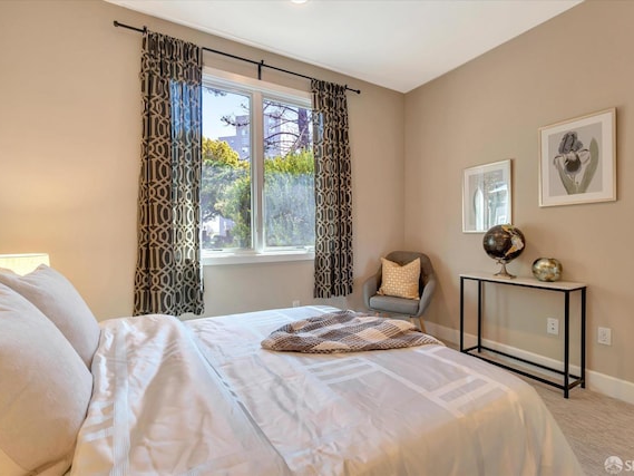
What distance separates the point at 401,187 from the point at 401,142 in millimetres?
564

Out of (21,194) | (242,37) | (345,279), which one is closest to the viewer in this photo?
(21,194)

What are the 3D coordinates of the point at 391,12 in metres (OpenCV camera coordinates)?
(0.58, -1.75, 2.50)

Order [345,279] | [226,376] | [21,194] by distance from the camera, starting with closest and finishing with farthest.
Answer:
[226,376] < [21,194] < [345,279]

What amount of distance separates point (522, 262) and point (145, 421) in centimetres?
298

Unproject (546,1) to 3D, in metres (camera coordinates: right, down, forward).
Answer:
(1.71, -1.76, 2.37)

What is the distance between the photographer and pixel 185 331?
64.8 inches

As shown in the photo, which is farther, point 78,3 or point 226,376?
point 78,3

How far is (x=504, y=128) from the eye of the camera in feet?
9.57

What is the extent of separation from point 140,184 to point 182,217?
0.39 m

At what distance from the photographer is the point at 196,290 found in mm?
2664

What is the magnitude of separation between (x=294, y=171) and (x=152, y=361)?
2.46 meters

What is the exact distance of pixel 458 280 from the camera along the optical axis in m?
3.37

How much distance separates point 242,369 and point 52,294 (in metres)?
0.76

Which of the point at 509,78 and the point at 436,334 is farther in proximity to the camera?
the point at 436,334

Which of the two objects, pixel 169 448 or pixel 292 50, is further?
pixel 292 50

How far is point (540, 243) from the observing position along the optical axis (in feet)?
8.72

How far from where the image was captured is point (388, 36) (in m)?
2.80

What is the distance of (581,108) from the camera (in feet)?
7.86

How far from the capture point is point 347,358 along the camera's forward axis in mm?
1346

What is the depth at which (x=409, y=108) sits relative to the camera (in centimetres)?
392

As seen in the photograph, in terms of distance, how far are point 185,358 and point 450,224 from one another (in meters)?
2.97

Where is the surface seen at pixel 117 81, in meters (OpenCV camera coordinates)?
(-1.51, -1.18, 2.47)
